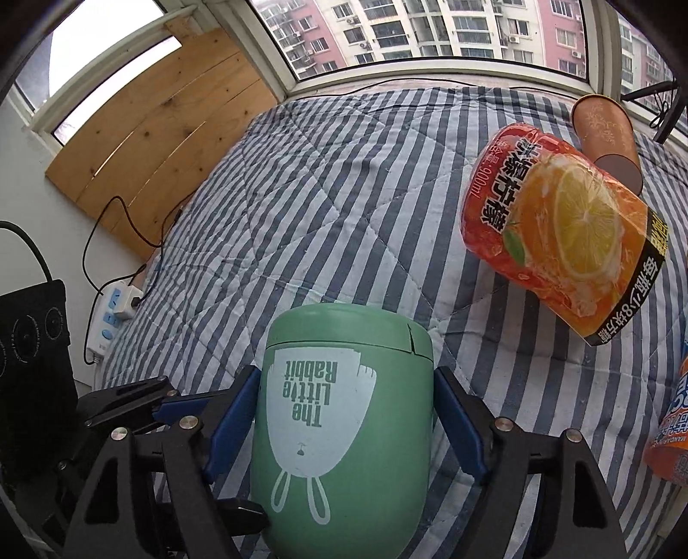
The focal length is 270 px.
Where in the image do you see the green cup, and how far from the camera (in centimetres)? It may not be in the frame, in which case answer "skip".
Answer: 344,430, 7.7 centimeters
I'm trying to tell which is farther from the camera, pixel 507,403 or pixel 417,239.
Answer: Pixel 417,239
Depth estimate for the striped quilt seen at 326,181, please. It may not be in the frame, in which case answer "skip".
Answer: 25.0 centimeters
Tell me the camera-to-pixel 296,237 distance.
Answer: 22.6 centimeters
